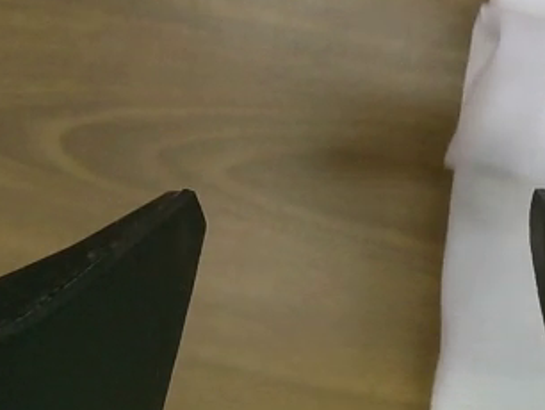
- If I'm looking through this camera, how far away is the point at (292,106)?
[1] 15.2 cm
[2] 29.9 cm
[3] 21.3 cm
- 3
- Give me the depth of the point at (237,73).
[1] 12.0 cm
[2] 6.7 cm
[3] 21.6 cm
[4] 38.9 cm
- 3
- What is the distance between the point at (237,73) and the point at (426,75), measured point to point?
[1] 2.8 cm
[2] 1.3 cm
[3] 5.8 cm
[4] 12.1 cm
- 3
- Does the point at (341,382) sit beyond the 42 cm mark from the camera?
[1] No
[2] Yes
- 1
